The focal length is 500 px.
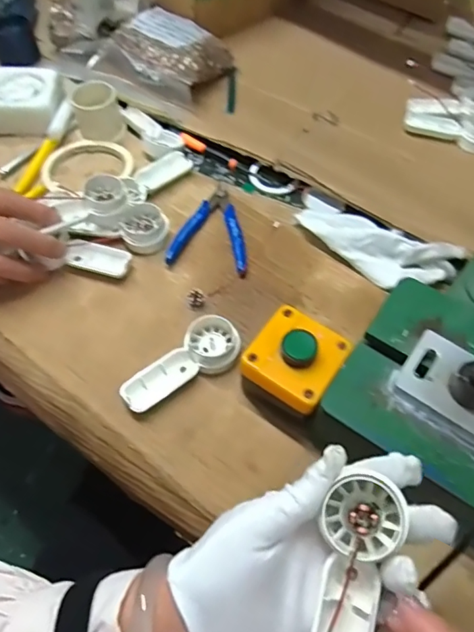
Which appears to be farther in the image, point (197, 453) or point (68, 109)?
point (68, 109)

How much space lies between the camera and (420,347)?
38.2 cm

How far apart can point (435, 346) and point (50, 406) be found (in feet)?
1.085

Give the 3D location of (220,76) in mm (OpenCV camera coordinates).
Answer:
(-21, -308, 638)

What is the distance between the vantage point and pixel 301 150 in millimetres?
595

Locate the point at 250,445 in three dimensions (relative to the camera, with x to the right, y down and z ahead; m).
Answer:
(0.011, 0.107, 0.407)

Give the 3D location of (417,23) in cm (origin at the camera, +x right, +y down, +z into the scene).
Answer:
(28.4, -46.0, 77.9)

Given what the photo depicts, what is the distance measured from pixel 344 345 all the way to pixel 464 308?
0.114m

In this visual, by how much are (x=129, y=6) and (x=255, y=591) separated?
2.212 ft

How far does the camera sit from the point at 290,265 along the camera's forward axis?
0.500 m

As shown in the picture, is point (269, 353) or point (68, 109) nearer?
point (269, 353)

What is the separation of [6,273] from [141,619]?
12.67 inches

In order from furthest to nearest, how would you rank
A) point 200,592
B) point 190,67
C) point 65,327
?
point 190,67 > point 65,327 > point 200,592

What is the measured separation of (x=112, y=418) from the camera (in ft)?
1.372

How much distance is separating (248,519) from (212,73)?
546mm

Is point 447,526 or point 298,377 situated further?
point 298,377

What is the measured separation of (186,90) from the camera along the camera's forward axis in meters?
0.597

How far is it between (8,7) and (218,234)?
19.53 inches

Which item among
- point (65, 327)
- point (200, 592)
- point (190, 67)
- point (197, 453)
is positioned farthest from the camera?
point (190, 67)

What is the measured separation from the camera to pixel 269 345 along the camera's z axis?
39.4cm

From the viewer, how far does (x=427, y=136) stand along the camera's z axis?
61.6 cm

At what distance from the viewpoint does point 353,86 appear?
707 millimetres

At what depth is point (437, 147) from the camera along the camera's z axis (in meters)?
0.613
